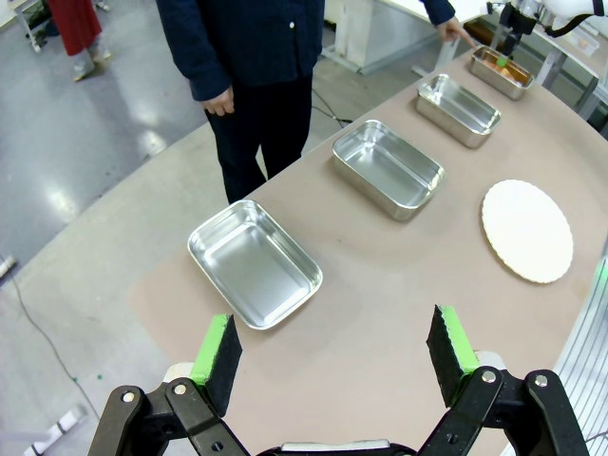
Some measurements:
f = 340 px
distance to the spot at 160,203 minus distance to the spot at 493,261 (centimetres) = 107
the spot at 383,153 camera depth (centimetres) = 64
the spot at 88,91 camera distance (centimetres) = 202
range to the spot at 506,99 (centimetres) = 82
camera-to-spot at 513,126 distance (centimetres) = 76
measured depth of the spot at 297,282 (centimetres) = 52
Euclidean distance the spot at 513,126 to the spot at 297,282 (centimetres) = 70
the spot at 506,99–the spot at 383,153 distance (centimetres) = 52
